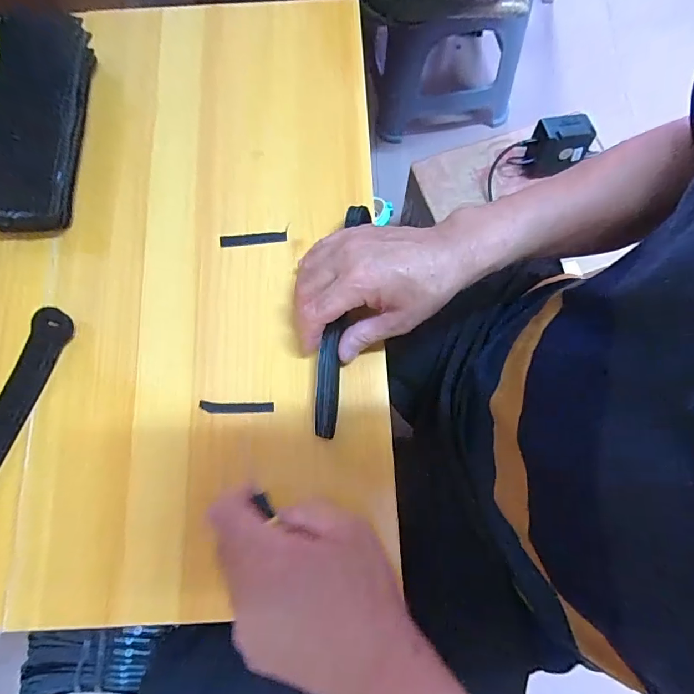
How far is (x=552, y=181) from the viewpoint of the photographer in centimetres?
34.8

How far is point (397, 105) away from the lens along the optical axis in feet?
3.108

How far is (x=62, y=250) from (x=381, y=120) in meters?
0.762

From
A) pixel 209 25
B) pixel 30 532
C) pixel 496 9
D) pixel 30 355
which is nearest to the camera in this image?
pixel 30 532

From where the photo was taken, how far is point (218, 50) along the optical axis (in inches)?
18.22

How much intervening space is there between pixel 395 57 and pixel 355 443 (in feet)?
2.766

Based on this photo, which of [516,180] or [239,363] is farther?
[516,180]

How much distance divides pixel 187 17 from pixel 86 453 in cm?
46.0

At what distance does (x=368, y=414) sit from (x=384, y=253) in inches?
5.59

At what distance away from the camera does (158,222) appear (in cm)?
45.0

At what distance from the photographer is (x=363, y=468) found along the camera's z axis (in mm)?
363

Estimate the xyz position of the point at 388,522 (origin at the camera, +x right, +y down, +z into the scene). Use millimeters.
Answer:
(32, 136, 344)

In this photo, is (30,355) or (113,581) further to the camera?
(30,355)

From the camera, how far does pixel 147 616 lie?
330 millimetres

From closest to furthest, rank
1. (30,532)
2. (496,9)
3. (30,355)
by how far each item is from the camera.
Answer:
(30,532) → (30,355) → (496,9)

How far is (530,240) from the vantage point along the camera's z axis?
324mm

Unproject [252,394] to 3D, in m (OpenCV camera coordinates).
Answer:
(-0.080, 0.040, 0.374)

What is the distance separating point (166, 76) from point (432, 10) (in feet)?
1.428

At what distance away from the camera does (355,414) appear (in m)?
0.381

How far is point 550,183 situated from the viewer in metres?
0.347

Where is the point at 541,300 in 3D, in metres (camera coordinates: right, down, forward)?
(0.198, -0.048, 0.452)

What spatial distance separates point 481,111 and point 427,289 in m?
0.856

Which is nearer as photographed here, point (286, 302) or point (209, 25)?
point (286, 302)
